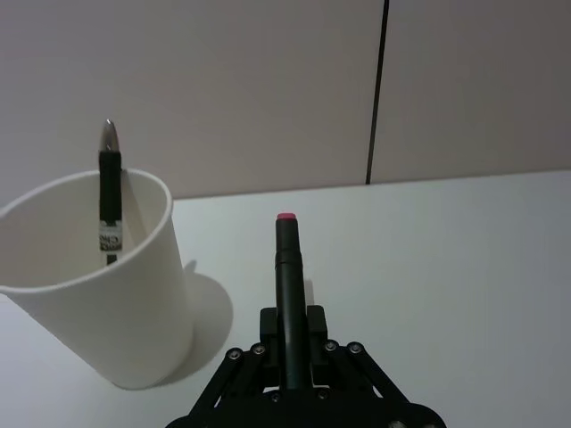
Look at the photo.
Operator: How far off is the cup @ column 97, row 286 from whoever took this picture? [metres] Return JSON.
Robot: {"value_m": 0.146}
Operator: At what distance from the camera does the point at column 62, row 337 appear? [metres] Return JSON.
Robot: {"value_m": 0.171}
Operator: Find the distance between the point at column 349, row 197 and the camera. [metres] Return JSON.
Robot: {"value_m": 0.360}
Operator: how far away is the point at column 561, row 259 from the camera in this shot
[metres] Return JSON.
Robot: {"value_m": 0.287}
Operator: Estimate how far from the lens the point at column 342, row 259 is. [metres] Return JSON.
Robot: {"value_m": 0.299}
Operator: How far into the scene is the point at column 335, row 185, counting from the camera? [metres] Return JSON.
Robot: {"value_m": 0.375}
Operator: Looking at this photo, what's the depth of the point at column 426, row 107? [metres] Return JSON.
Robot: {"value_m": 0.322}
